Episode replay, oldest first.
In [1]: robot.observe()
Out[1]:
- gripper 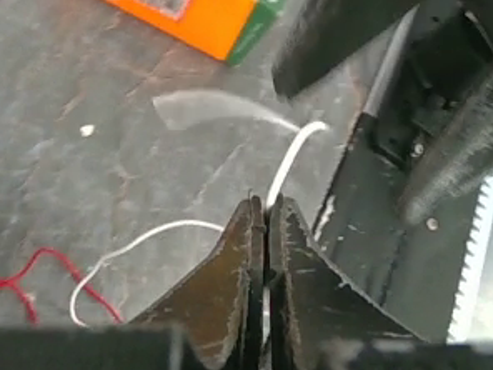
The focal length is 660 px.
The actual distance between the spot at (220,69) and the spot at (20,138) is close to five inches.
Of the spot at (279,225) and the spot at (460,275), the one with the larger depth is the spot at (460,275).
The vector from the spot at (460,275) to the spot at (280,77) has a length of thirteen inches.
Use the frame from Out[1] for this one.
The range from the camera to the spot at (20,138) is fourteen inches.
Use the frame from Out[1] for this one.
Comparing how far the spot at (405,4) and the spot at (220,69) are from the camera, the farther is the spot at (220,69).
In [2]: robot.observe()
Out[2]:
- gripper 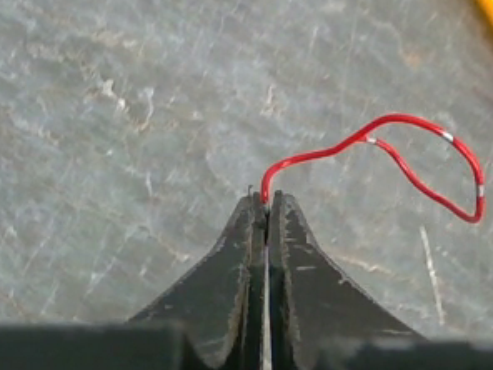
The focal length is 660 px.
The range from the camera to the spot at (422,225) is nineteen inches.
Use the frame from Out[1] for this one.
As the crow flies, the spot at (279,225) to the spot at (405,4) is four inches.
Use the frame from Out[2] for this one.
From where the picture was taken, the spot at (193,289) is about four inches away.
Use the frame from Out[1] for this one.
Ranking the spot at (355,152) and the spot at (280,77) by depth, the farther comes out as the spot at (355,152).
